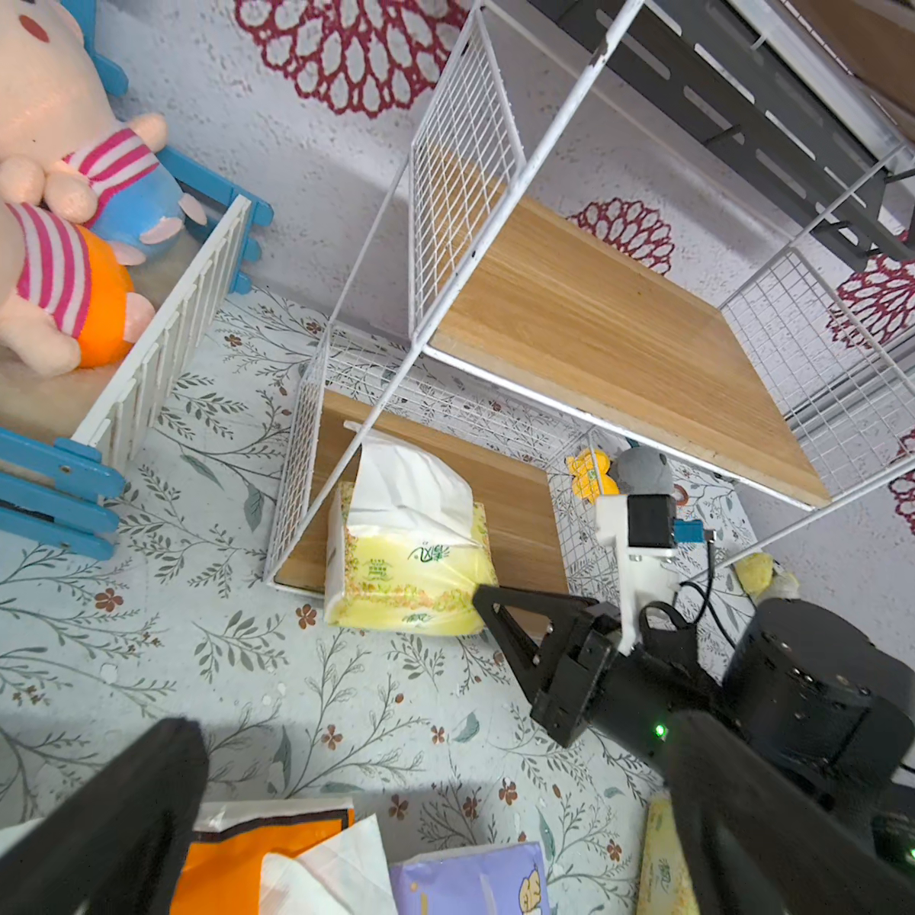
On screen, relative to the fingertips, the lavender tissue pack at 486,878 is lower.
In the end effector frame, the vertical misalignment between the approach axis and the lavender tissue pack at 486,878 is 24.0 centimetres down.
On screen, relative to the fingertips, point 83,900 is lower.
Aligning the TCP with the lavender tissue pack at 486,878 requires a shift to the right.
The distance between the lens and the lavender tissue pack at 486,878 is 28.6 centimetres.
